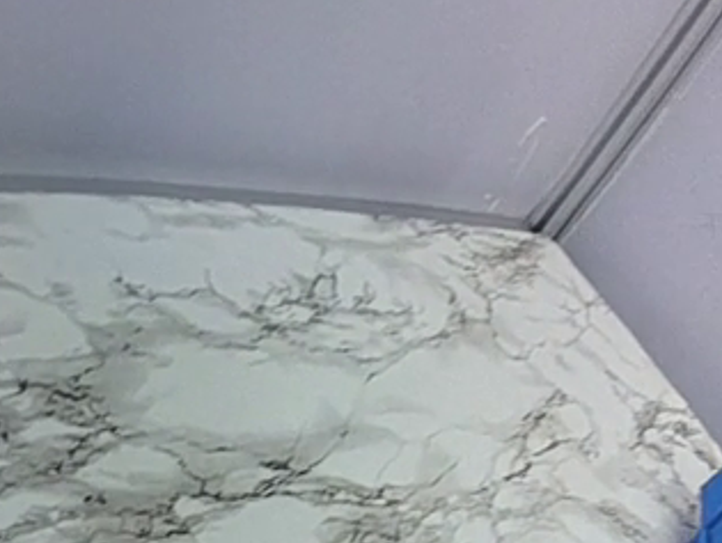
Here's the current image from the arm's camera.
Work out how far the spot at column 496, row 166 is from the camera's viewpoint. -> 67.7cm
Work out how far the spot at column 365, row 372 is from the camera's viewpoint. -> 41.8cm
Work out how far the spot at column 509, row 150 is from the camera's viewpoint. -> 66.9cm
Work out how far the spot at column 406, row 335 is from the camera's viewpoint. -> 46.6cm
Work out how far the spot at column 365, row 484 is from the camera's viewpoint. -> 35.1cm
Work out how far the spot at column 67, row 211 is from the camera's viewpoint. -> 39.3cm
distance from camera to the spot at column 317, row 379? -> 39.2cm
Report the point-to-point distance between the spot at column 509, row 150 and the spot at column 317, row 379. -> 35.5cm
